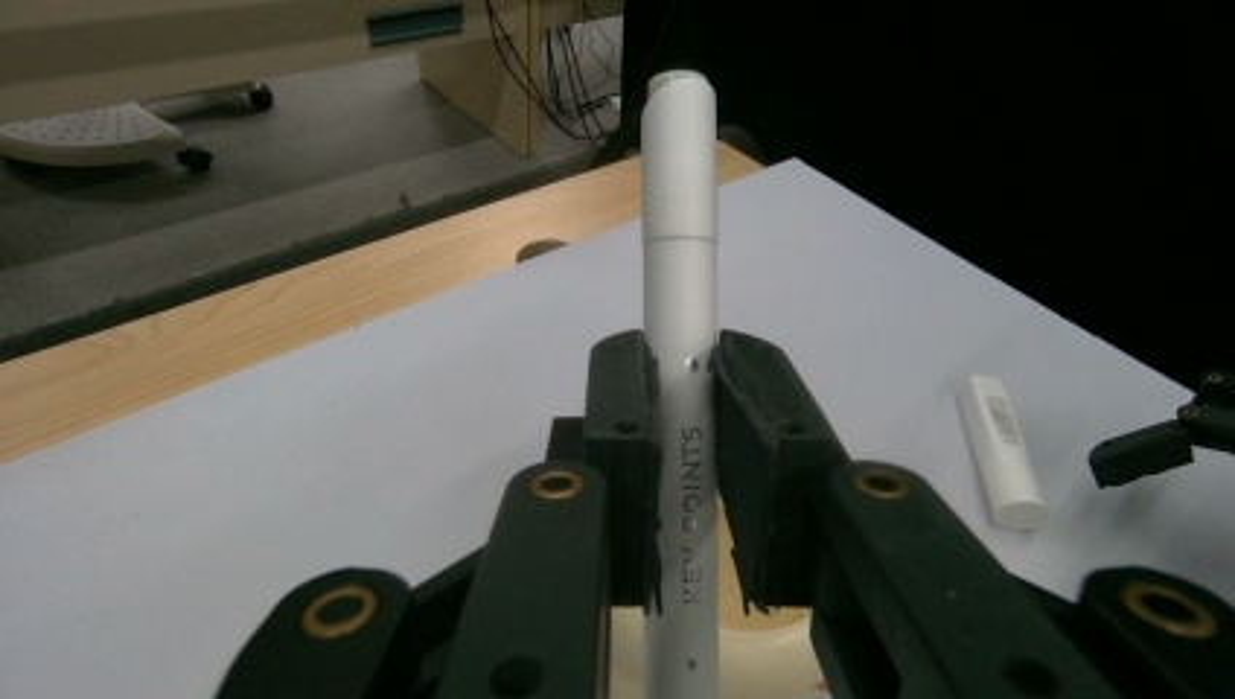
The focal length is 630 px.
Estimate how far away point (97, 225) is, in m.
1.336
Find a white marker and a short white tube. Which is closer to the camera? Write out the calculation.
White marker: at (677, 263), depth ≈ 9.0 cm
Short white tube: at (1003, 449), depth ≈ 32.3 cm
Comparison: 9.0 < 32.3
Closer to the camera: white marker
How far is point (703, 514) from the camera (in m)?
0.089
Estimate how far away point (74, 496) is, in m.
0.279
